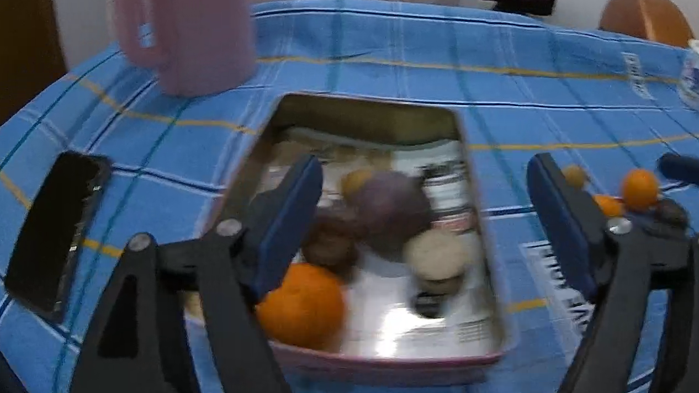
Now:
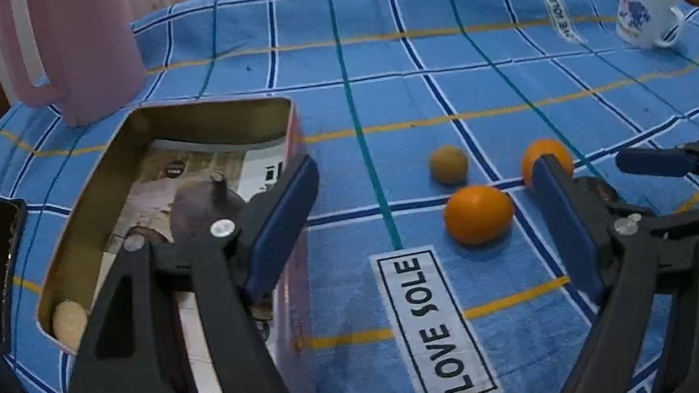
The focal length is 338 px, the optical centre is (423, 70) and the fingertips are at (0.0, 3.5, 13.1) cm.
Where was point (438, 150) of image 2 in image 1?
[567, 168]
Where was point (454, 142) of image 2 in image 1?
[569, 165]
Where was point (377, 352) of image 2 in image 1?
[534, 316]
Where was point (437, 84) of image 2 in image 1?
[547, 117]
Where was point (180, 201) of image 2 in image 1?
[378, 186]
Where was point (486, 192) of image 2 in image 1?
[609, 200]
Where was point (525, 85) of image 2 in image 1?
[613, 128]
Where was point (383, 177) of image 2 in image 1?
[520, 185]
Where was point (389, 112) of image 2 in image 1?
[514, 135]
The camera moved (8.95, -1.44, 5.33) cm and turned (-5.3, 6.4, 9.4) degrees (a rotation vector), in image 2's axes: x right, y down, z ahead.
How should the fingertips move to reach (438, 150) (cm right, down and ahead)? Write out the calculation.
In image 1: (567, 168)
Lens distortion: too large to triangulate
Estimated depth: about 22.1 cm
Right of the camera: about 1.0 cm
Down from the camera: about 5.4 cm
From the fingertips = (right, down, depth) - fingertips = (1.0, 5.4, 22.1) - (0.0, 3.5, 13.1) = (1.0, 1.9, 9.0) cm
Would the fingertips close on that exact spot? no
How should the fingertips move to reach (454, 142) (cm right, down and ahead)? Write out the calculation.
In image 1: (569, 165)
Lens distortion: too large to triangulate
Estimated depth: about 25.2 cm
Right of the camera: about 2.4 cm
Down from the camera: about 5.5 cm
From the fingertips = (right, down, depth) - fingertips = (2.4, 5.5, 25.2) - (0.0, 3.5, 13.1) = (2.4, 2.0, 12.1) cm
Would the fingertips close on that exact spot? no
